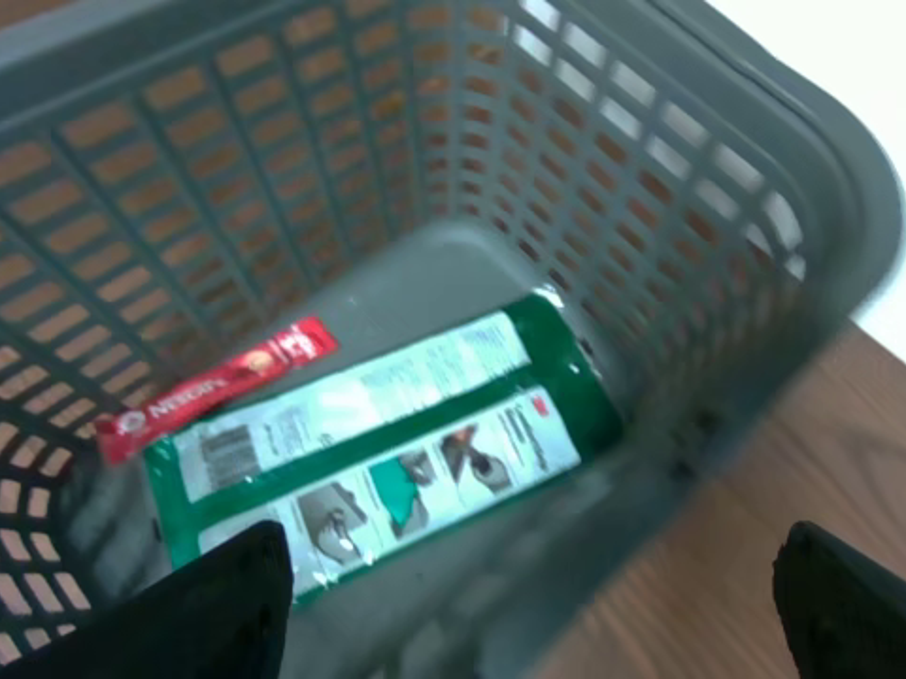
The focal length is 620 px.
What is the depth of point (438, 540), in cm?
40.7
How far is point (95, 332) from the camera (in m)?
0.342
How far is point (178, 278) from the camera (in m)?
0.359
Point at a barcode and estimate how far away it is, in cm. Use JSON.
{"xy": [229, 455], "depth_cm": 40.2}
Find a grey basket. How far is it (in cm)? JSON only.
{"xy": [369, 163], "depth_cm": 40.9}
